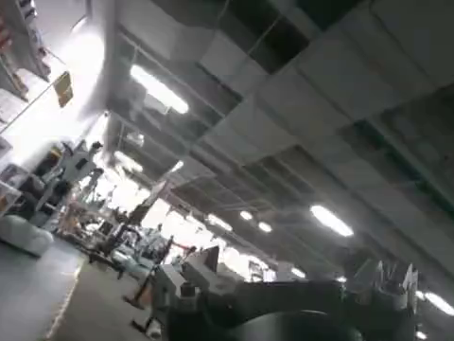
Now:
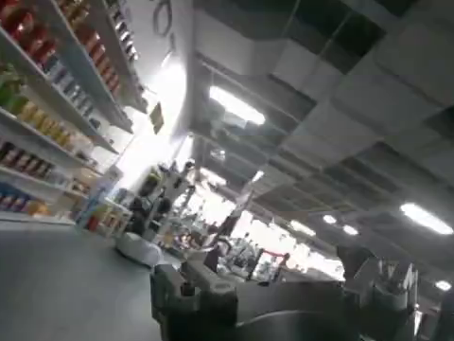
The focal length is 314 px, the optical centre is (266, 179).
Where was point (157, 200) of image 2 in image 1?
[53, 181]
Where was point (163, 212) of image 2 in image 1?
[61, 195]
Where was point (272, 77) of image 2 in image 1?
[199, 66]
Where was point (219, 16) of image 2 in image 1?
out of view
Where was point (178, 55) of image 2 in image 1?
[95, 23]
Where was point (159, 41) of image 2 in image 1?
[71, 2]
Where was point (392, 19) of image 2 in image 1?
[316, 31]
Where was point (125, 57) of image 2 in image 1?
[19, 9]
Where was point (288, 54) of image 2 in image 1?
[217, 46]
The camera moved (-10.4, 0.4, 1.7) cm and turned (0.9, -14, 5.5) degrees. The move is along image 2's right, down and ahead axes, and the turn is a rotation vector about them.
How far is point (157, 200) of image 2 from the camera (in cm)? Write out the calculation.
Match in image 1: (53, 181)
Lens distortion: small
With the camera's turn undone = (53, 181) rotated by (-0.9, 14, -5.5) degrees = (152, 200)
Shift in x = 152 - 157 = -5 px, too small to triangulate
Depth ≈ 507.9 cm
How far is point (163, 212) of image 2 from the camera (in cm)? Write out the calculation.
Match in image 1: (61, 195)
Lens distortion: small
With the camera's turn undone = (61, 195) rotated by (-0.9, 14, -5.5) degrees = (159, 212)
Shift in x = 159 - 163 = -4 px, too small to triangulate
Depth ≈ 516.7 cm
